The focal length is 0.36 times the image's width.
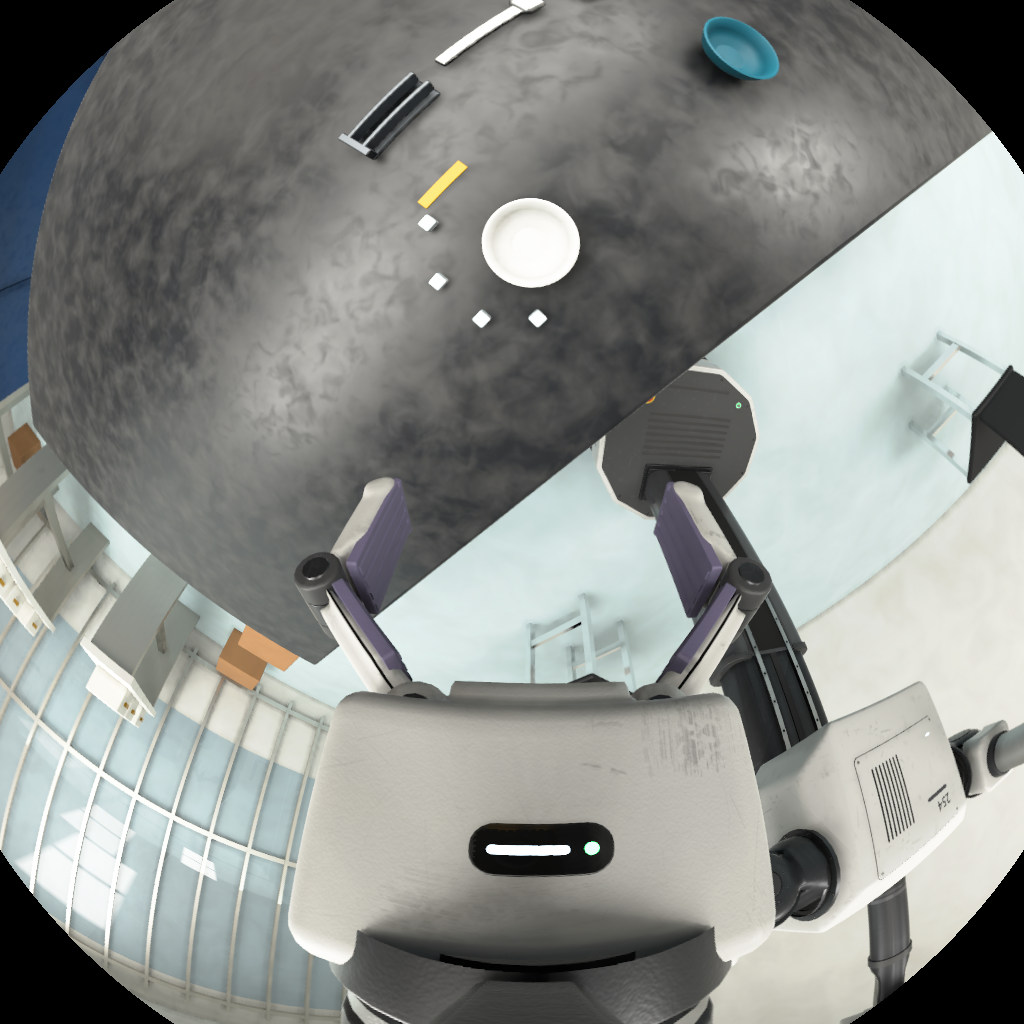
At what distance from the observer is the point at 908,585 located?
4.921 feet

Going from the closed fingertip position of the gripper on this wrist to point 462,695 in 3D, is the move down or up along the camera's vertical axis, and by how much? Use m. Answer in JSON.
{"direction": "down", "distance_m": 0.034}

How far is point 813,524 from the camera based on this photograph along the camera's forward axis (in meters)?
1.523

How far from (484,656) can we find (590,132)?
2.467m

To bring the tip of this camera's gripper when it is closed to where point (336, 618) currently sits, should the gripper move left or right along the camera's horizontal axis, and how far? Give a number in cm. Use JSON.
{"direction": "left", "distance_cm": 5.5}

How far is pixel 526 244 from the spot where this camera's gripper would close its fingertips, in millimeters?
299

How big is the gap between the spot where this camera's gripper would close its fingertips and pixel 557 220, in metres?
0.299

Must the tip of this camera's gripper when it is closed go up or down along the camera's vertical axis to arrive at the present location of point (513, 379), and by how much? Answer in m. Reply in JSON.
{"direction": "up", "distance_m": 0.143}

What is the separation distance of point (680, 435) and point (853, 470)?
4.131 ft

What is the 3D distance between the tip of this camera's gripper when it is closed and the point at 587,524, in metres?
1.471

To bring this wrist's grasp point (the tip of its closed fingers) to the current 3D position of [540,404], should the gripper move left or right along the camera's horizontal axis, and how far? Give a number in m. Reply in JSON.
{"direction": "right", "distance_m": 0.024}

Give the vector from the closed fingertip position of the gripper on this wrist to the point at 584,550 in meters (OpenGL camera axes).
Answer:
(0.324, -0.179, -1.530)

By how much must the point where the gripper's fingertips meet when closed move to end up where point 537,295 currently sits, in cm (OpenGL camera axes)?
(1.8, 21.6, -19.4)

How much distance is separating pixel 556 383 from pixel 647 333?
0.116m

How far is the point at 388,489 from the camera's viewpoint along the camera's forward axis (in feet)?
0.403

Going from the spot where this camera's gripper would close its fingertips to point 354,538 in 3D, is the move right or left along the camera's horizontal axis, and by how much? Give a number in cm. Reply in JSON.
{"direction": "left", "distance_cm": 5.5}

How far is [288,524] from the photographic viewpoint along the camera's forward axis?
21.07 inches

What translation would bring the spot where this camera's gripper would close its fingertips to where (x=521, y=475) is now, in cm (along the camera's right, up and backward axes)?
(0.4, 4.3, -33.0)

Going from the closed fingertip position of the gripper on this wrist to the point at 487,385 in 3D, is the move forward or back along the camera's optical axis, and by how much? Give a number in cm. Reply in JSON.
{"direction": "forward", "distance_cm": 25.8}

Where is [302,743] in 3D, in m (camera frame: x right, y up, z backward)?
(-2.084, -2.303, -2.761)
